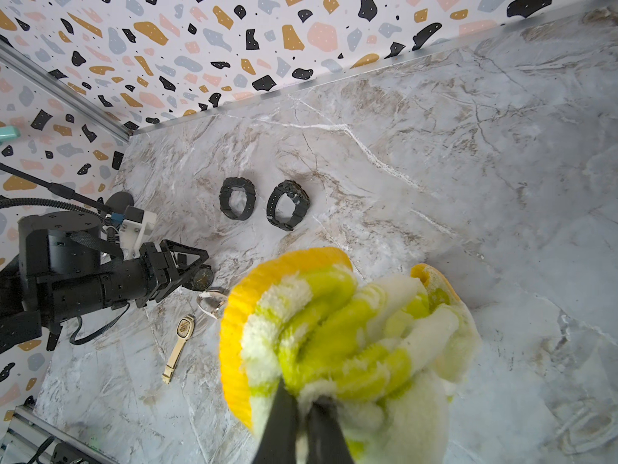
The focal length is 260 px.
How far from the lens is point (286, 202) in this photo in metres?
0.487

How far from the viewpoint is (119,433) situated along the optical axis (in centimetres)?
46.7

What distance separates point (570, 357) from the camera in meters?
0.281

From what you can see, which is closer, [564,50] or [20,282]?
[20,282]

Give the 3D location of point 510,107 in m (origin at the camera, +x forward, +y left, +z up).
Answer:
(0.386, -0.294, 0.170)

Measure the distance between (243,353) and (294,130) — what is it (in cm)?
50.9

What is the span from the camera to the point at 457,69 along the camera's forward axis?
0.440 meters

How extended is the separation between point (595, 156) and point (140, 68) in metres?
0.860

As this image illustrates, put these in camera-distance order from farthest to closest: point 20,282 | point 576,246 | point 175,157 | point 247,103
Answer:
point 175,157
point 247,103
point 576,246
point 20,282

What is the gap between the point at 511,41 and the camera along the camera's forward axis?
0.419 metres

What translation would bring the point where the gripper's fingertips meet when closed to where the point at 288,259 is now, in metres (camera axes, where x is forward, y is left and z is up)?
(0.003, 0.006, 0.040)

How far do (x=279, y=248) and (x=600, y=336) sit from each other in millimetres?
405

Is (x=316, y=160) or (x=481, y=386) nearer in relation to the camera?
(x=481, y=386)

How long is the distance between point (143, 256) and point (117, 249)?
1.70 inches

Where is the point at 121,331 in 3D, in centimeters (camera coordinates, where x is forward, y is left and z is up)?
(54.6, 40.2, -19.9)

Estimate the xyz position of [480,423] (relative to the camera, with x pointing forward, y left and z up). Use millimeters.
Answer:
(291, -188, -195)

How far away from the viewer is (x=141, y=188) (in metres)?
0.684

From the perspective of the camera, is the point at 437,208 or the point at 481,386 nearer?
the point at 481,386

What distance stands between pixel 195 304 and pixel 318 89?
0.477 meters

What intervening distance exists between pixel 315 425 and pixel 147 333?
1.885 ft

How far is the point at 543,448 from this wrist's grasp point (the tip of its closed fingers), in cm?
33.0

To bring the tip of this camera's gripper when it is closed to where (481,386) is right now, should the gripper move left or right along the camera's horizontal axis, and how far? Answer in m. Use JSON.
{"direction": "right", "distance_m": 0.197}

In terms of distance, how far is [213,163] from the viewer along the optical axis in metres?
0.603

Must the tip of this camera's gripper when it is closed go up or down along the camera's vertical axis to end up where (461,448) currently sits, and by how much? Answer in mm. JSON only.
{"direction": "down", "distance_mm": 170}

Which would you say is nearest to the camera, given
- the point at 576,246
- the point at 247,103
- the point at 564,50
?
the point at 576,246

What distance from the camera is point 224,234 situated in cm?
52.1

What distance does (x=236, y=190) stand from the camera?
53.6 centimetres
